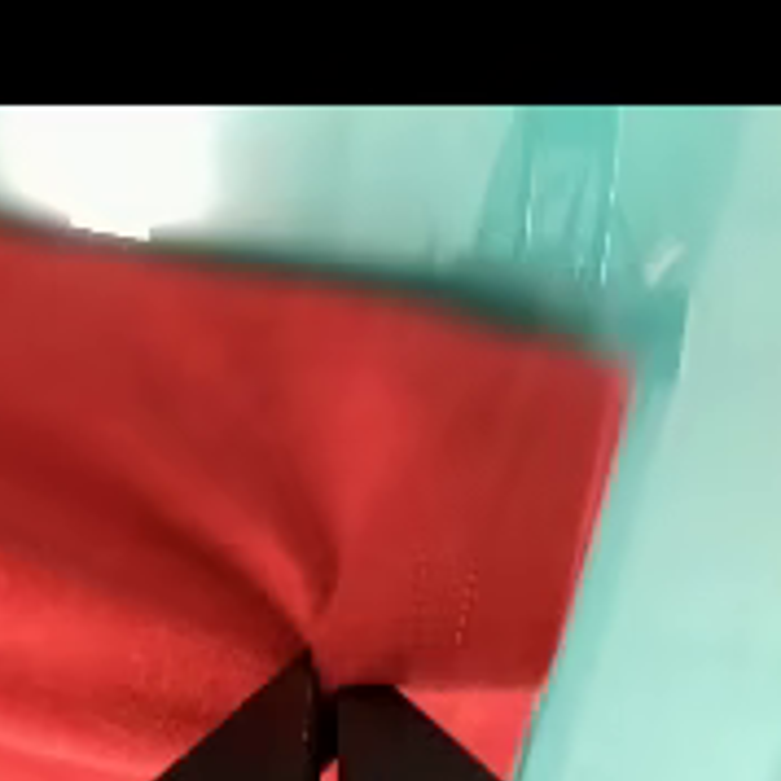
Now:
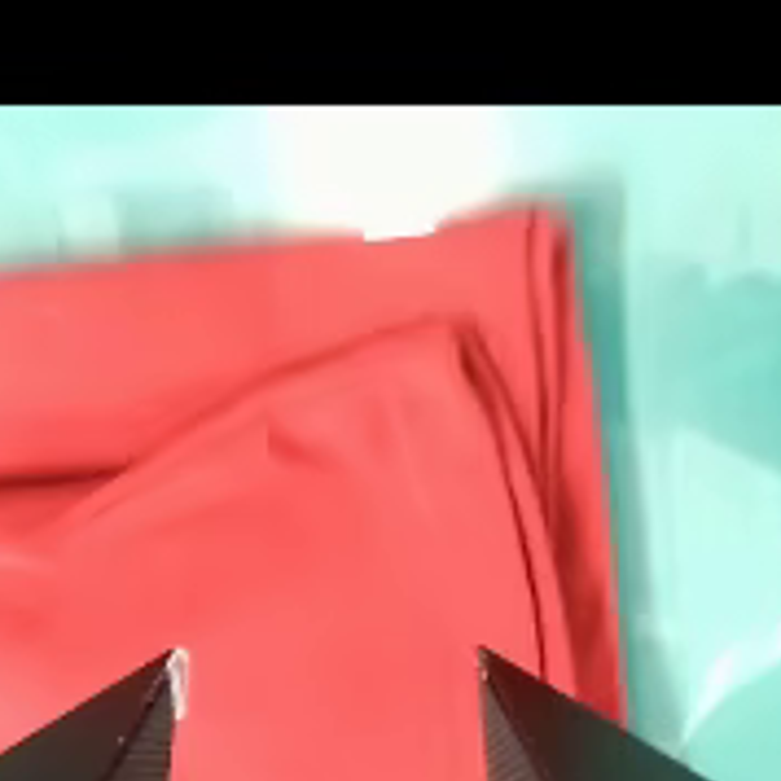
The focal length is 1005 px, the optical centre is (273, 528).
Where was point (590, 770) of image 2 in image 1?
on the gripper
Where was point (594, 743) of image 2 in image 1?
on the gripper
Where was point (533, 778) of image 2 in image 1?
on the gripper
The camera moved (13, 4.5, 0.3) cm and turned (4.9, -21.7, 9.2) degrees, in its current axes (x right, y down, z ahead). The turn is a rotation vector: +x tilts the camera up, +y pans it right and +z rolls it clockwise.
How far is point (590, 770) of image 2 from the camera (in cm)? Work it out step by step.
Match in image 1: it moves with the camera, so can't triangulate
Estimated depth ≈ 12.0 cm
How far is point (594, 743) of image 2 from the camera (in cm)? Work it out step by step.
Match in image 1: it moves with the camera, so can't triangulate
Estimated depth ≈ 12.7 cm
